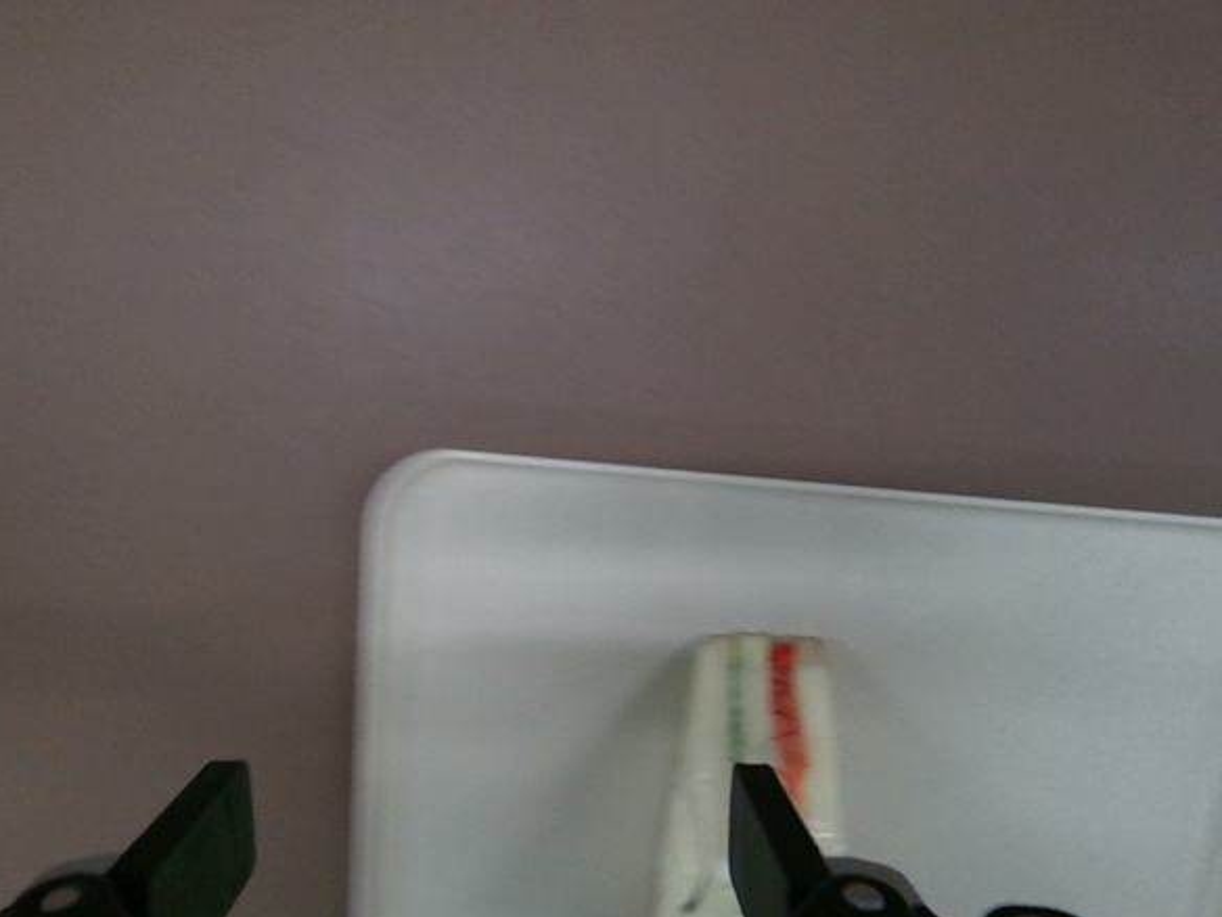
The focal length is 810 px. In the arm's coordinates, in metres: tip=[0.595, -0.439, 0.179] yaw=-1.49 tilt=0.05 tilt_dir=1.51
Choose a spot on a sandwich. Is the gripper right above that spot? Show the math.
Sandwich: at (712, 800)
Going straight down, the gripper lands at: (546, 574)
Error right in the picture ≈ 0.063 m
Error up in the picture ≈ -0.077 m
Picture right, in the arm's axes = (cos(yaw), sin(yaw)) = (cos(-1.49), sin(-1.49)) = (0.081, -0.997)
Picture up, in the arm's axes = (-sin(yaw), cos(yaw)) = (0.997, 0.081)
Move = error right * picture right + error up * picture up = 0.063 * (0.081, -0.997) + (-0.077) * (0.997, 0.081) = (-0.072, -0.069) m
New position = tip + move = (0.595, -0.439) + (-0.072, -0.069) = (0.523, -0.508) m
Distance to move = sqrt((-0.072)^2 + (-0.069)^2) = 0.100 m
Lined up (within 0.02 m)? 0.100 >= 0.02, so no
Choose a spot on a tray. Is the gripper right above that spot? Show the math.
Tray: at (513, 631)
Going straight down, the gripper lands at: (546, 574)
Error right in the picture ≈ -0.014 m
Error up in the picture ≈ -0.024 m
Picture right, in the arm's axes = (cos(yaw), sin(yaw)) = (cos(-1.49), sin(-1.49)) = (0.081, -0.997)
Picture up, in the arm's axes = (-sin(yaw), cos(yaw)) = (0.997, 0.081)
Move = error right * picture right + error up * picture up = -0.014 * (0.081, -0.997) + (-0.024) * (0.997, 0.081) = (-0.025, 0.012) m
New position = tip + move = (0.595, -0.439) + (-0.025, 0.012) = (0.570, -0.427) m
Distance to move = sqrt((-0.025)^2 + 0.012^2) = 0.028 m
Lined up (within 0.02 m)? 0.028 >= 0.02, so no
